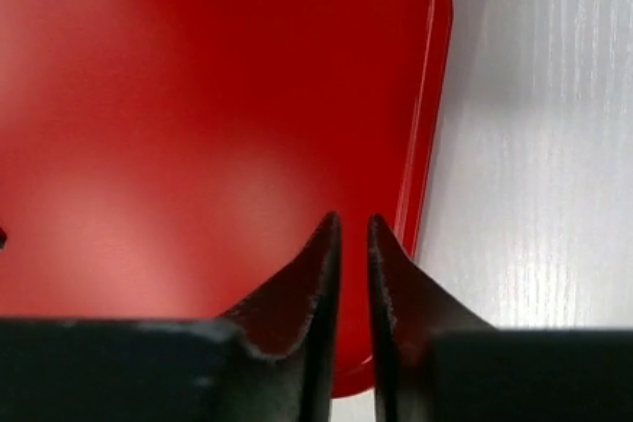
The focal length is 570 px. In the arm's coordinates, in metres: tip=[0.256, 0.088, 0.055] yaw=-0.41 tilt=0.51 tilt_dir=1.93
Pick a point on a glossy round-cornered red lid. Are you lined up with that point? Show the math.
Glossy round-cornered red lid: at (156, 98)
Going straight down, the gripper lands at: (394, 163)
Error right in the image ~ -0.062 m
Error up in the image ~ 0.024 m
Image right, in the arm's axes = (cos(yaw), sin(yaw)) = (cos(-0.41), sin(-0.41)) = (0.917, -0.399)
Image up, in the arm's axes = (-sin(yaw), cos(yaw)) = (0.399, 0.917)
Move = error right * image right + error up * image up = -0.062 * (0.917, -0.399) + 0.024 * (0.399, 0.917) = (-0.047, 0.047) m
Goal = tip + move = (0.256, 0.088) + (-0.047, 0.047) = (0.209, 0.135) m
Length of the move = sqrt((-0.047)**2 + 0.047**2) = 0.066 m
Lined up (within 0.02 m)? 0.066 >= 0.02, so no
